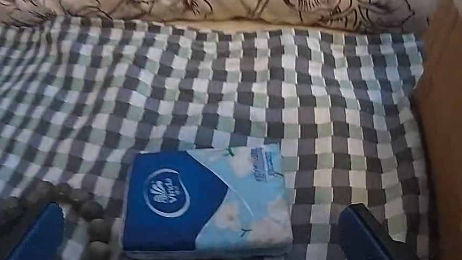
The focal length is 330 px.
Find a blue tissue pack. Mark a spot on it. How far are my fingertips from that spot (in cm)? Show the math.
Where the fingertips would meet: at (205, 199), depth ≈ 12.9 cm
Blue tissue pack: at (195, 203), depth ≈ 13.8 cm
Ahead = object depth - fingertip depth = 13.8 - 12.9 = 0.9 cm
Right of the fingertips ≈ -0.4 cm
Down from the fingertips ≈ 0.4 cm
Total distance = sqrt(ahead^2 + right^2 + down^2) = sqrt(0.9^2 + (-0.4)^2 + 0.4^2) = 1.1 cm
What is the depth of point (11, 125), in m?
0.207
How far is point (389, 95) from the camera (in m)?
0.187
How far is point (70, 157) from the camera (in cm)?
18.5
